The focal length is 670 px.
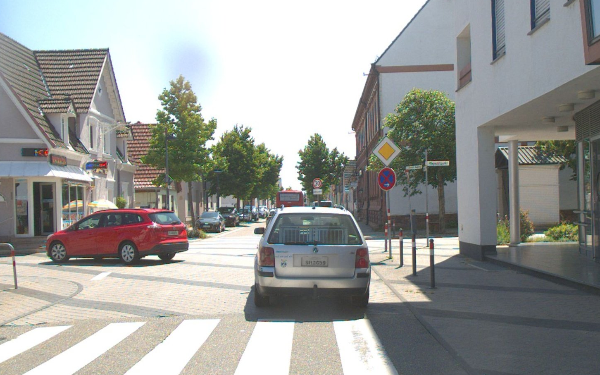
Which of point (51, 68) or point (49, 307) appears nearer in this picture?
point (49, 307)

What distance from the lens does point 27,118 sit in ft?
88.6

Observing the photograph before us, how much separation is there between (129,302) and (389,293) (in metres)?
4.26

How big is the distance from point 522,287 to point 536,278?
1270 millimetres

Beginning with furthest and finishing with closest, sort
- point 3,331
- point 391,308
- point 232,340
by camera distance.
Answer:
point 391,308 > point 3,331 > point 232,340

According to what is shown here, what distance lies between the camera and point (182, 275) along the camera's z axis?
1458 centimetres

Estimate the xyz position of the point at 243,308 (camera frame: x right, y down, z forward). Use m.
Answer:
(-0.82, 1.68, 9.68)

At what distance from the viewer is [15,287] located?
1376 centimetres

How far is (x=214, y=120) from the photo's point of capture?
41.3m

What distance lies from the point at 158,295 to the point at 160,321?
272 centimetres

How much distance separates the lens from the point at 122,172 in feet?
124

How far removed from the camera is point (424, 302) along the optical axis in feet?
33.2

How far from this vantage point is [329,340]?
7367mm

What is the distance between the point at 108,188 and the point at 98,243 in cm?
1703

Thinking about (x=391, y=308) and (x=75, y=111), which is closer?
(x=391, y=308)

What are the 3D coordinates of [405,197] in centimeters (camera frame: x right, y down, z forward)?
(632, 53, 3998)

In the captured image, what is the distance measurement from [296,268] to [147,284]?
5.39 m

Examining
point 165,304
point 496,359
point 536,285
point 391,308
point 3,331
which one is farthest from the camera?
point 536,285

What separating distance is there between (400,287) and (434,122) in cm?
2284

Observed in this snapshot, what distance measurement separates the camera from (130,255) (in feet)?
59.3

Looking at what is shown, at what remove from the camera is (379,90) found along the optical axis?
40463mm

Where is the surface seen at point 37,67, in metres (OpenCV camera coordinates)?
(-12.89, -5.61, 33.17)

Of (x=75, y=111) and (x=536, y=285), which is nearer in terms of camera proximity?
(x=536, y=285)
